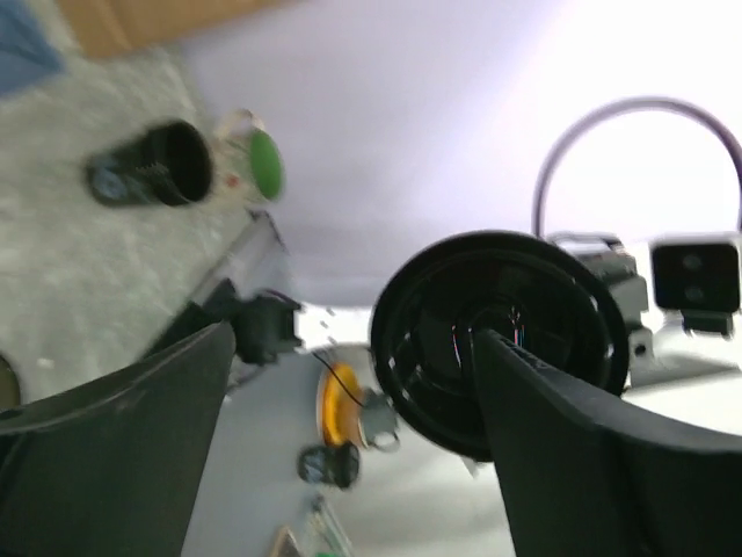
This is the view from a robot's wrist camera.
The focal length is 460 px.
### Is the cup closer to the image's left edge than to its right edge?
yes

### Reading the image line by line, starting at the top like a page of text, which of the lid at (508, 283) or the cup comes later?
the lid

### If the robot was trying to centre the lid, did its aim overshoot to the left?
yes

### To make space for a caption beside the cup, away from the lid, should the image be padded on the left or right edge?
left

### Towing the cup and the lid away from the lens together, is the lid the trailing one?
yes

